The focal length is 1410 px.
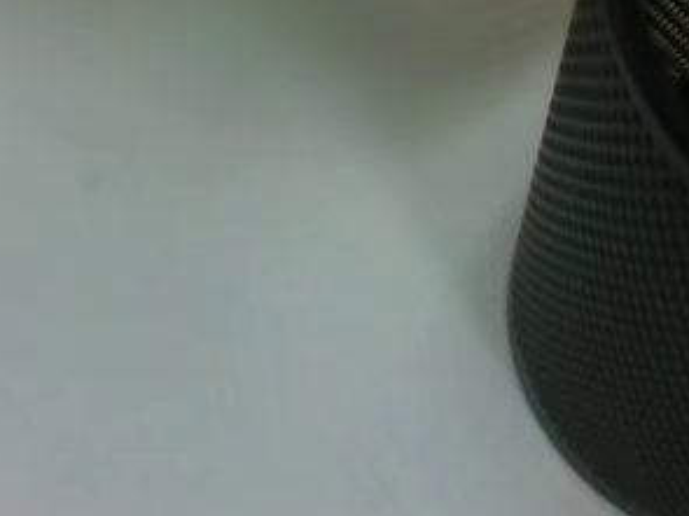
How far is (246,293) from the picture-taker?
0.227m

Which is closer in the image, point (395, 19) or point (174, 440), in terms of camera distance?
point (174, 440)

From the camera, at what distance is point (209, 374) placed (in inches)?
8.74

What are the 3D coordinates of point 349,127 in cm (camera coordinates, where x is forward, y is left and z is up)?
(23.8, -0.1, 2.2)

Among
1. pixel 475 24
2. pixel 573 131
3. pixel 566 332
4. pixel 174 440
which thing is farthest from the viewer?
pixel 475 24

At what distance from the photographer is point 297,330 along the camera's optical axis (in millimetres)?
224

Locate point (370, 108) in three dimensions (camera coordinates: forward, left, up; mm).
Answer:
(239, -4, 25)

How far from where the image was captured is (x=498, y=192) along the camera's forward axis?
23.3cm

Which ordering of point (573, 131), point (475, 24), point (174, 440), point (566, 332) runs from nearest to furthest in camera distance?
point (573, 131), point (566, 332), point (174, 440), point (475, 24)

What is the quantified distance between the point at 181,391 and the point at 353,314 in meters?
0.030

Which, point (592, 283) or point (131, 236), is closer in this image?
point (592, 283)

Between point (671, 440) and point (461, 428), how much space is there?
1.94 inches

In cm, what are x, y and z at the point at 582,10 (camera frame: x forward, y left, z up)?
(14.3, -2.4, 2.5)

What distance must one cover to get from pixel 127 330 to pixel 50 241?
0.81 inches

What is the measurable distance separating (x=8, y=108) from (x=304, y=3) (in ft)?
0.178

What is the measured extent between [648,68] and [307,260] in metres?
0.111

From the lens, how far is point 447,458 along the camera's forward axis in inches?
8.49

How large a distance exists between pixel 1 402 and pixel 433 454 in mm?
68

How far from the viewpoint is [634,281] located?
0.150 meters

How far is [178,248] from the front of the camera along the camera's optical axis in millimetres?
230

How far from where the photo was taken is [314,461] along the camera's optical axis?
8.51 inches

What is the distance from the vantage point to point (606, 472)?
0.202m
